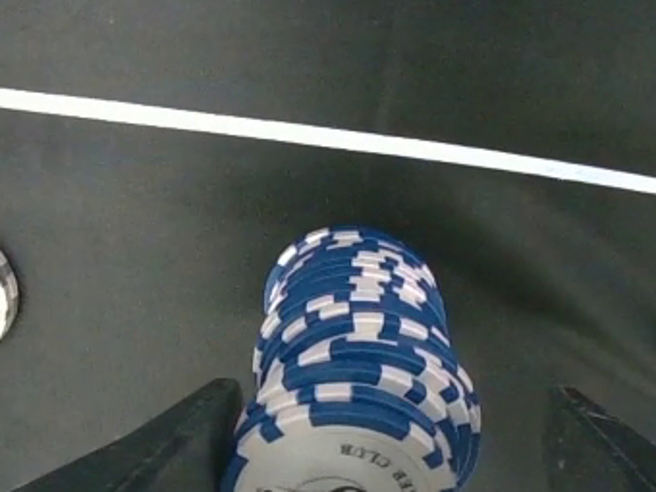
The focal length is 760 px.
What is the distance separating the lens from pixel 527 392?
192 mm

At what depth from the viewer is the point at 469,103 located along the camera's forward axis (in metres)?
0.162

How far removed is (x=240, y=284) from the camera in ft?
0.602

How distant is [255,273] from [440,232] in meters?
0.045

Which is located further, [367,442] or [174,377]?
[174,377]

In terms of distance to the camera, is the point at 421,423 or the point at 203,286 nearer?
the point at 421,423

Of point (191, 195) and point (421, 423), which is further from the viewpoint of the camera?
point (191, 195)

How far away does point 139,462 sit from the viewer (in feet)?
0.331

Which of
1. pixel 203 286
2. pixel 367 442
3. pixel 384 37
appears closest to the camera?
pixel 367 442

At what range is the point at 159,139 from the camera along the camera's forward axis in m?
0.170

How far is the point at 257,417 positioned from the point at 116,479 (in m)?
0.029

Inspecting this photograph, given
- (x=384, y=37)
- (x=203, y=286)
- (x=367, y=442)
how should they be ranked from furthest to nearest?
(x=203, y=286)
(x=384, y=37)
(x=367, y=442)

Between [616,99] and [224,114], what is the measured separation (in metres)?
0.084

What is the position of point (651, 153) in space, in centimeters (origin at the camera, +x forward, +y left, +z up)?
(16.4, -7.2, 2.1)

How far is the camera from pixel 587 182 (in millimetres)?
168

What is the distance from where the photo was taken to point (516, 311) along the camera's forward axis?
0.182 metres

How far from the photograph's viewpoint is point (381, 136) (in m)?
0.167

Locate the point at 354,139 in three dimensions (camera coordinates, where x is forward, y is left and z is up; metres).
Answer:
(0.167, -0.006, 0.023)

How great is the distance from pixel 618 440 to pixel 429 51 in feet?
0.294

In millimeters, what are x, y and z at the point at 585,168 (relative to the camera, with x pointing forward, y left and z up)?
(167, -58, 17)

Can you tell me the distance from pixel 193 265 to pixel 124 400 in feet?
0.146

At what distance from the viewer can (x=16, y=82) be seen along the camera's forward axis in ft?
0.547

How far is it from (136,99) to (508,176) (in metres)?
0.082
